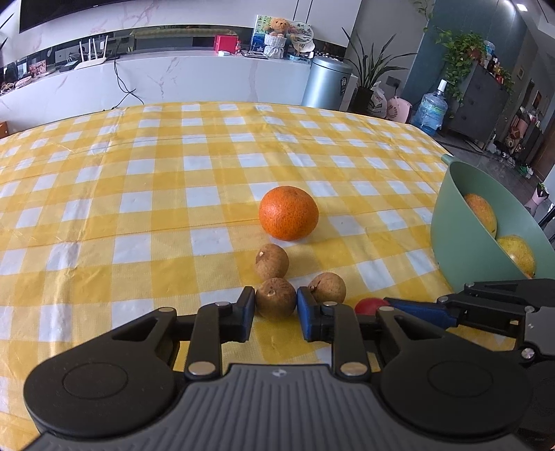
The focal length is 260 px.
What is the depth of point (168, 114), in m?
0.34
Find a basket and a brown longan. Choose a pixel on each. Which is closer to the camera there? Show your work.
Basket: at (458, 222), depth ≈ 18.0 cm
Brown longan: at (275, 296), depth ≈ 14.6 cm
Depths: 14.6 < 18.0
Answer: brown longan
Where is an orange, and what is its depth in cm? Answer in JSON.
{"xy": [288, 213], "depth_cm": 19.0}
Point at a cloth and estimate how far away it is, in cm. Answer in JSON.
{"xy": [138, 180], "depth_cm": 22.9}
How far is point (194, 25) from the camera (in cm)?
122.3
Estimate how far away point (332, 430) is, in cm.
3.9
